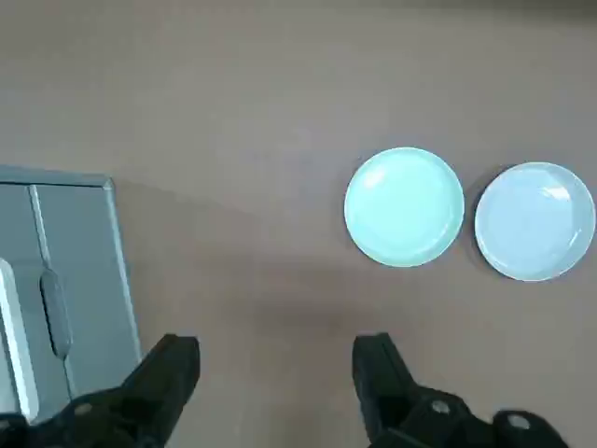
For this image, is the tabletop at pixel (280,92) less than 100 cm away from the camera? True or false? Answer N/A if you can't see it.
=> True
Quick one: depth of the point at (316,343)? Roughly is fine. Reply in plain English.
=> The estimated depth of the point at (316,343) from the camera is 59 cm.
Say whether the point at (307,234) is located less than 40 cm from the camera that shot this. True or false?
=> False
